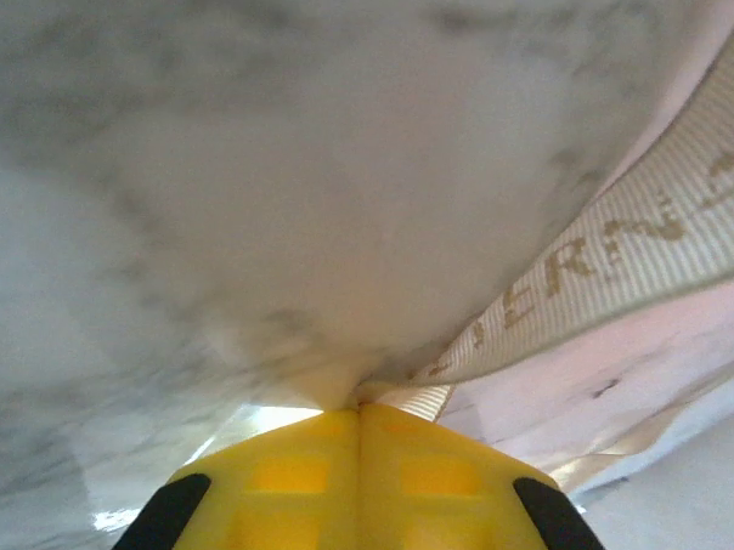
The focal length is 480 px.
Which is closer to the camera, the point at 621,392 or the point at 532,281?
the point at 532,281

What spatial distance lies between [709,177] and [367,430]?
6.1cm

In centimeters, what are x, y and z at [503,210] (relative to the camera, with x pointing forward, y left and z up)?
(6.6, -1.9, 0.9)

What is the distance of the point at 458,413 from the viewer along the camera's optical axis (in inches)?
4.83

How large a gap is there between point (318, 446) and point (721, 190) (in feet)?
0.220

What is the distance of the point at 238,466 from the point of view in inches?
2.60

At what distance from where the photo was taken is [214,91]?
0.039 metres

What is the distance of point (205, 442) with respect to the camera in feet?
0.273

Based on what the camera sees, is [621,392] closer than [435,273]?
No

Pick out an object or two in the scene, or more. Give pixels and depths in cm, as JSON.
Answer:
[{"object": "ribbon", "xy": [603, 256], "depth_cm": 7.4}, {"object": "marble", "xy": [276, 170], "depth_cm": 4.7}]

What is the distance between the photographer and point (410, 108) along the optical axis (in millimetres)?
48

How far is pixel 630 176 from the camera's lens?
0.071 meters

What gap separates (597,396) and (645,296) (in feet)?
0.398

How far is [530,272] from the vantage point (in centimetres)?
8.2

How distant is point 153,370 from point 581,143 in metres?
0.064

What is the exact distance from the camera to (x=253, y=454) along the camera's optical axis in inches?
2.74

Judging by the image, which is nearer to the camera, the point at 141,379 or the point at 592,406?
the point at 141,379

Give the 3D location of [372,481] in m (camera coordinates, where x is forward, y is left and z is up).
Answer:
(0.063, -0.001, -0.028)
